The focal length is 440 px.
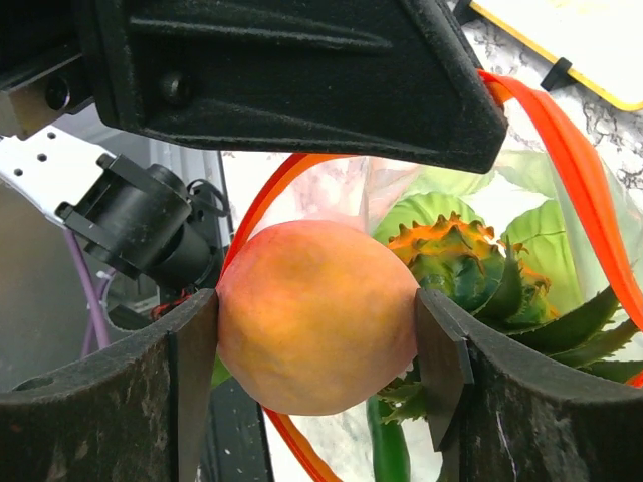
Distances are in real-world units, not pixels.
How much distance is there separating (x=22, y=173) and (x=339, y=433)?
0.991 feet

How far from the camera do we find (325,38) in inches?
3.29

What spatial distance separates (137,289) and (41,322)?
12.0 centimetres

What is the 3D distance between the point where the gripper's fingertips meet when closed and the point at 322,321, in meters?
0.02

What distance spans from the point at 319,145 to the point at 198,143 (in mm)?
26

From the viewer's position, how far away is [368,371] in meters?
0.13

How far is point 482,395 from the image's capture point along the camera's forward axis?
0.262ft

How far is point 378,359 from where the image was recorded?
130 millimetres

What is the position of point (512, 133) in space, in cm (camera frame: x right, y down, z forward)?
(18.9, -10.7, 42.1)

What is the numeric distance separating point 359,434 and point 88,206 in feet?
0.87

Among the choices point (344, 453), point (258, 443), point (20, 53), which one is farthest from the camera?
point (258, 443)

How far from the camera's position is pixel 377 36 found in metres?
0.08

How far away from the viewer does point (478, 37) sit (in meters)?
0.49

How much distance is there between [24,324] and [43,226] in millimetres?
132

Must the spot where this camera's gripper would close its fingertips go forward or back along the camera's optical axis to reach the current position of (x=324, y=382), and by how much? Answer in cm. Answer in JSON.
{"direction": "back", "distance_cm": 2.2}

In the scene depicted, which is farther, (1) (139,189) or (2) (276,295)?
(1) (139,189)

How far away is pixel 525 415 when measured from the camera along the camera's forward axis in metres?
0.06

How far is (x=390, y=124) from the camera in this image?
3.75 inches

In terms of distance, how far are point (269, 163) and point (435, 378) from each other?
41.4 centimetres

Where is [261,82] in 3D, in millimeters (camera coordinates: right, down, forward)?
(-13, -34, 93)

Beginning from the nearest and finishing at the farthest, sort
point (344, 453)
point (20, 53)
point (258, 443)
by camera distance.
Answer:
point (20, 53)
point (344, 453)
point (258, 443)

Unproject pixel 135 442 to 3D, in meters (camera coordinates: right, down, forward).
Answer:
(-0.034, 0.037, 0.080)

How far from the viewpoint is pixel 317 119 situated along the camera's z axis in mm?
97

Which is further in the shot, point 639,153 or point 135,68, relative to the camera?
point 639,153

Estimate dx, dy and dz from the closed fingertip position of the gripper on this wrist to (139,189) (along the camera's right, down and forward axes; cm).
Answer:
(-13.7, -5.8, 18.5)

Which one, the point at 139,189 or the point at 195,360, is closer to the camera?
the point at 195,360

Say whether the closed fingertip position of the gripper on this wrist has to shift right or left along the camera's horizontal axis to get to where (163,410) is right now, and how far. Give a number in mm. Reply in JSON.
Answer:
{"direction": "left", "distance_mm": 33}
